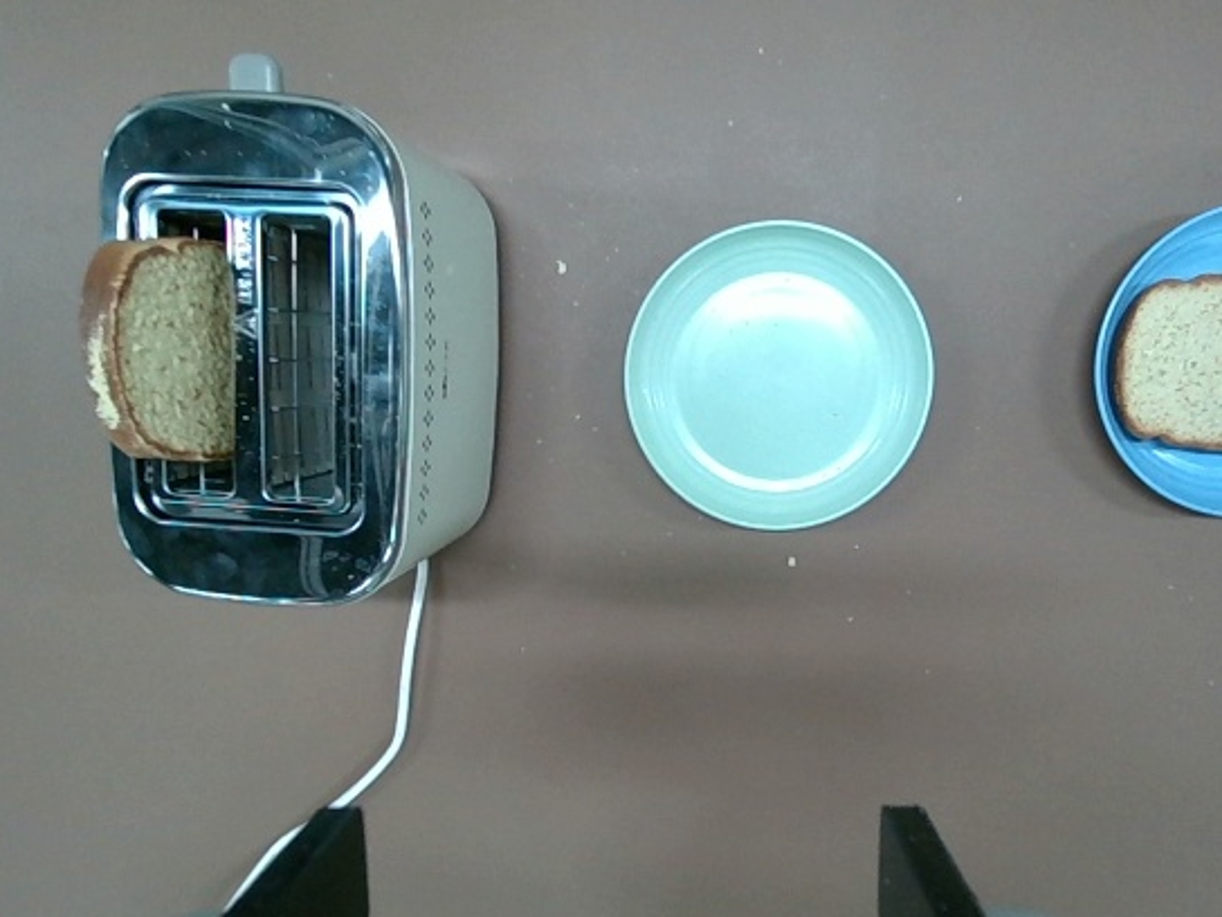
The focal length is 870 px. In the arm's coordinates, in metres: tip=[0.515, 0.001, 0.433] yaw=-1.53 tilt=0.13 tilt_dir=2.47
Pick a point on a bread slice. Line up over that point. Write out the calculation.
Bread slice: pixel (158, 311)
Spot straight below the gripper: (718, 470)
Gap right in the picture: about -0.248 m
Gap up in the picture: about 0.106 m
Picture right, in the arm's axes = (cos(yaw), sin(yaw)) = (cos(-1.53), sin(-1.53)) = (0.041, -0.999)
Picture up, in the arm's axes = (-sin(yaw), cos(yaw)) = (0.999, 0.041)
Move = gap right * picture right + gap up * picture up = -0.248 * (0.041, -0.999) + 0.106 * (0.999, 0.041) = (0.096, 0.252) m
Goal = tip + move = (0.515, 0.001) + (0.096, 0.252) = (0.611, 0.253) m
Length of the move = sqrt(0.096^2 + 0.252^2) = 0.270 m
Lined up to begin with (within 0.02 m)? 0.270 >= 0.02, so no
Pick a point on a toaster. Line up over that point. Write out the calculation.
Toaster: pixel (356, 239)
Spot straight below the gripper: (718, 470)
Gap right in the picture: about -0.165 m
Gap up in the picture: about 0.138 m
Picture right, in the arm's axes = (cos(yaw), sin(yaw)) = (cos(-1.53), sin(-1.53)) = (0.041, -0.999)
Picture up, in the arm's axes = (-sin(yaw), cos(yaw)) = (0.999, 0.041)
Move = gap right * picture right + gap up * picture up = -0.165 * (0.041, -0.999) + 0.138 * (0.999, 0.041) = (0.131, 0.170) m
Goal = tip + move = (0.515, 0.001) + (0.131, 0.170) = (0.646, 0.171) m
Length of the move = sqrt(0.131^2 + 0.170^2) = 0.215 m
Lined up to begin with (within 0.02 m)? 0.215 >= 0.02, so no
